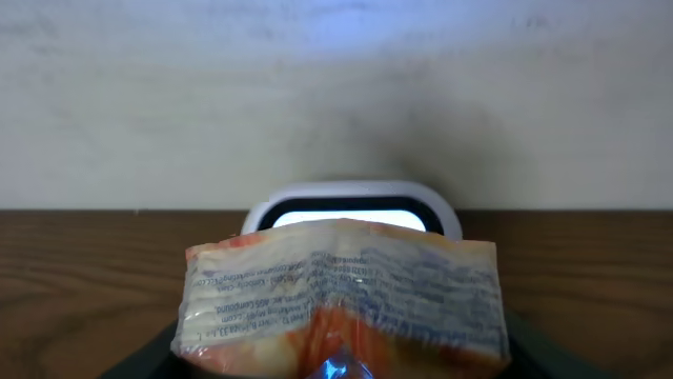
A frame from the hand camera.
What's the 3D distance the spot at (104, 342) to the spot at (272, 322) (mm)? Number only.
201
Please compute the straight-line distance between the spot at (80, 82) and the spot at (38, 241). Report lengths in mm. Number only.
162
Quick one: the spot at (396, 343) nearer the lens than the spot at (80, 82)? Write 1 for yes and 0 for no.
1
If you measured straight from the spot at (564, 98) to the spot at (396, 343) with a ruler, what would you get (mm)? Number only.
143
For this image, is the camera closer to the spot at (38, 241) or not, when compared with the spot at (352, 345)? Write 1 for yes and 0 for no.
0
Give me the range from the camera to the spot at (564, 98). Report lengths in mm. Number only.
149
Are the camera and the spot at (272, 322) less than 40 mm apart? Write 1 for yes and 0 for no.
0
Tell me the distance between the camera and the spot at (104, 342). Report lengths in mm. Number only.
203
